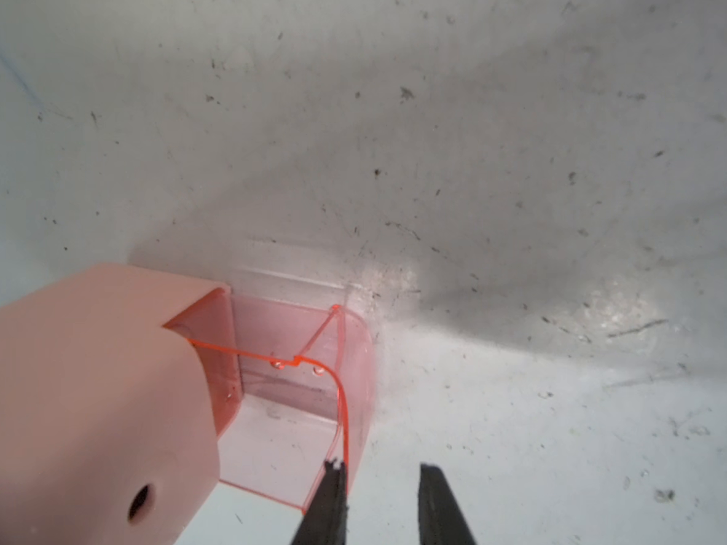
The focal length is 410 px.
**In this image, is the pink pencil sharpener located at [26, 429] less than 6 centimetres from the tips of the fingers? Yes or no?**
No.

